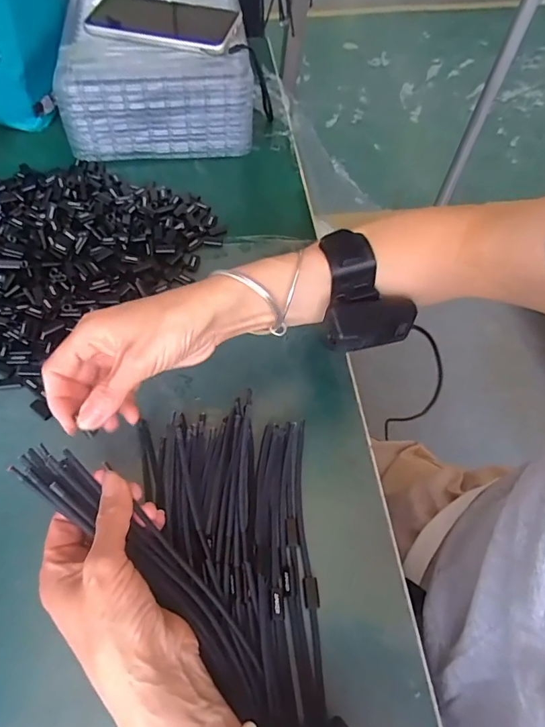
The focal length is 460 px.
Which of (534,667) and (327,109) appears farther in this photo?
(327,109)

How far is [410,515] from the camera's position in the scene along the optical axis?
0.449m

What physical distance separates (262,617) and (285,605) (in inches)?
0.73

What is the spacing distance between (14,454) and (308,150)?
2.021ft

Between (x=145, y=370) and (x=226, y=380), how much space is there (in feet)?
0.478

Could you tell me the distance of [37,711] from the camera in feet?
0.830

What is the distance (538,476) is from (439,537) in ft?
0.543

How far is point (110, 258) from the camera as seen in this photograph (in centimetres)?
43.5

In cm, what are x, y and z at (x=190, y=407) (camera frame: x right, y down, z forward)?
(-7.1, 3.9, 37.7)

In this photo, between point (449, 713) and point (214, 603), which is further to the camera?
point (449, 713)

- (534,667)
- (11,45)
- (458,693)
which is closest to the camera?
(534,667)

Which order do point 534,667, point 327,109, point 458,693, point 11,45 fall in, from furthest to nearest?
point 327,109
point 11,45
point 458,693
point 534,667

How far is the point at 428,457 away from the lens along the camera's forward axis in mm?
609

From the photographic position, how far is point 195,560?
0.926 feet

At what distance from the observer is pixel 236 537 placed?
11.87 inches

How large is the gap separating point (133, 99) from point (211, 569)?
48.3cm

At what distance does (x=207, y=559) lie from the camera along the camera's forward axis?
11.37 inches

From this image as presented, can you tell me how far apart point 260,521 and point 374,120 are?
2208 mm

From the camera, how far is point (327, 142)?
2092 millimetres

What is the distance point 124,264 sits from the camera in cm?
43.8

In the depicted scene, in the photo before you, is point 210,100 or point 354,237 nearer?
point 354,237

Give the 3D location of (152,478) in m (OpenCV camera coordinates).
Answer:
(-0.095, 0.090, 0.340)

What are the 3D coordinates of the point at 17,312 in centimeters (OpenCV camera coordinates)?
(-23.5, -4.4, 40.2)
